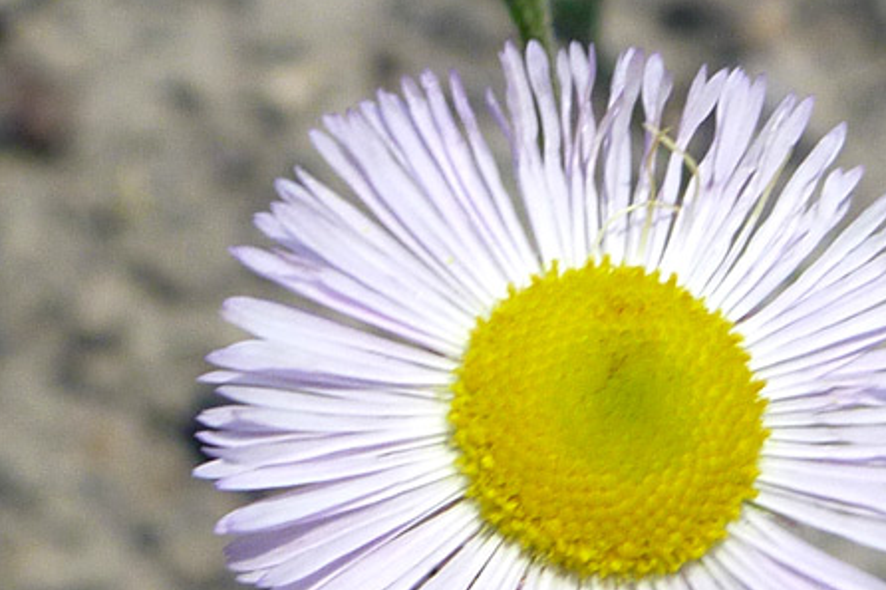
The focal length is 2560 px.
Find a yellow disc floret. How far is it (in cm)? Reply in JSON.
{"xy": [608, 420], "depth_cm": 10.8}
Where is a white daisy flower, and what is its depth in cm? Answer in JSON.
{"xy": [596, 440], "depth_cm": 10.8}
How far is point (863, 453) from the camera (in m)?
0.109
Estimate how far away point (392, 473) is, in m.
0.111
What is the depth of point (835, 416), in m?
0.110
